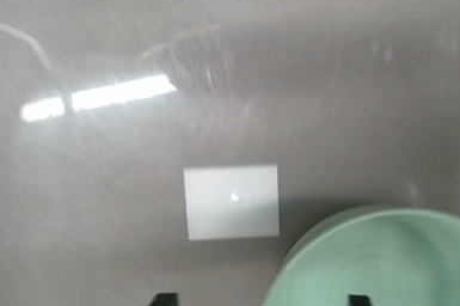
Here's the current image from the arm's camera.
Looking at the picture, what's the actual width of the small white label?
[A] 8.8 centimetres
[B] 4.6 centimetres
B
Estimate depth: the mint-green bowl.
[A] 35.1 centimetres
[B] 24.7 centimetres
B
what is distance of the small white label to the camera
[A] 9.9 centimetres
[B] 23.1 centimetres
[C] 15.1 centimetres
B
